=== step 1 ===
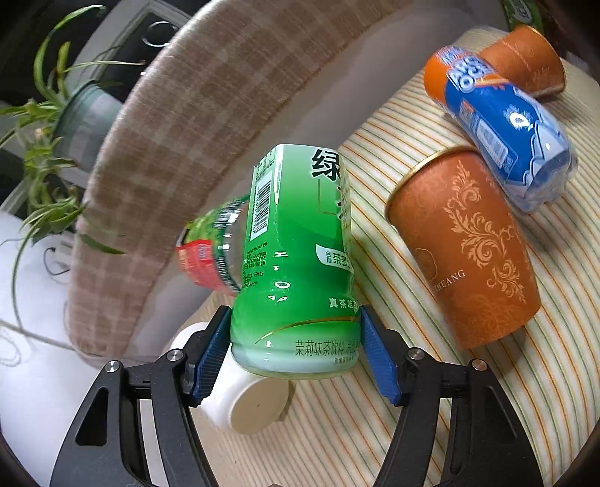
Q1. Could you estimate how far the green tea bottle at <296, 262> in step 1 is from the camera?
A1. 97 mm

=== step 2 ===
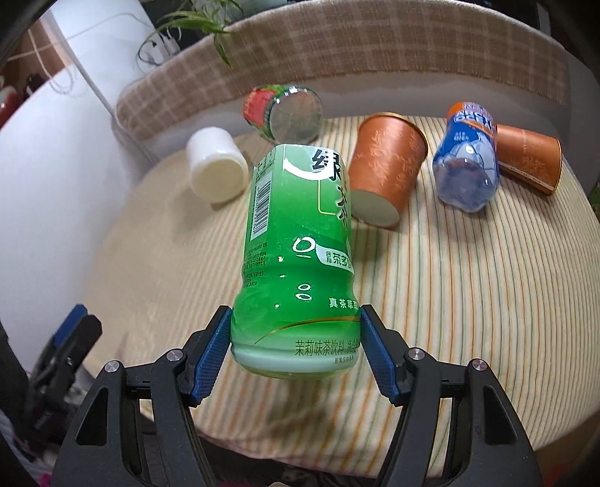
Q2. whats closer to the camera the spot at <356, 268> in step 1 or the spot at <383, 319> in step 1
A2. the spot at <383, 319> in step 1

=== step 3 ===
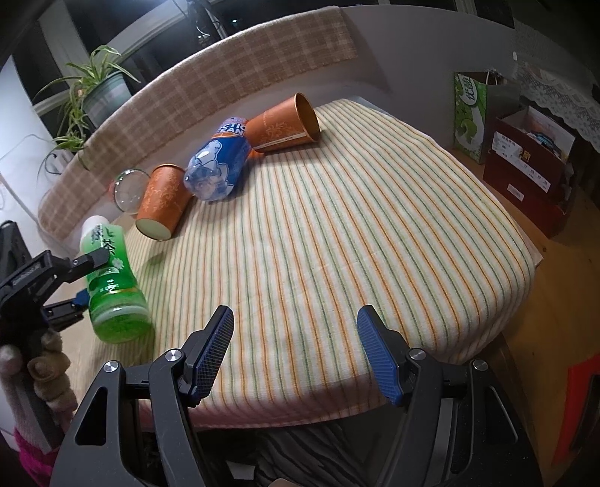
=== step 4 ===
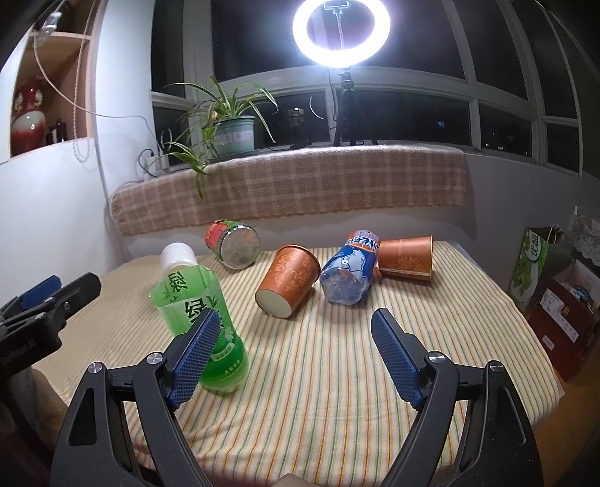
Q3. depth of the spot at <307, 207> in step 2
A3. 107 mm

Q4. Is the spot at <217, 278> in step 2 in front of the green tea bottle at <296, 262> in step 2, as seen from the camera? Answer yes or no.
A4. no

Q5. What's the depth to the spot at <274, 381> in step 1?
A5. 149 mm

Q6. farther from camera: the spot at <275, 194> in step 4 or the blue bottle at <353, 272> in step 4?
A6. the spot at <275, 194> in step 4

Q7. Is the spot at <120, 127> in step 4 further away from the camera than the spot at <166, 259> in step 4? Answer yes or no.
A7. yes

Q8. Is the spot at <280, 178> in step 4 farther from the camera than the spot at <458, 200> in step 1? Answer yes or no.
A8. yes

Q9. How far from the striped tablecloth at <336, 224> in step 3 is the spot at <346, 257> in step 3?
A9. 35 mm

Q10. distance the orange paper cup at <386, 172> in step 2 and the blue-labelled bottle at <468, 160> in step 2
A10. 72 mm

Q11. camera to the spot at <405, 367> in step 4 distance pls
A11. 71 mm

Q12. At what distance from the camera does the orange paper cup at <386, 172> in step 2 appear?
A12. 155 mm

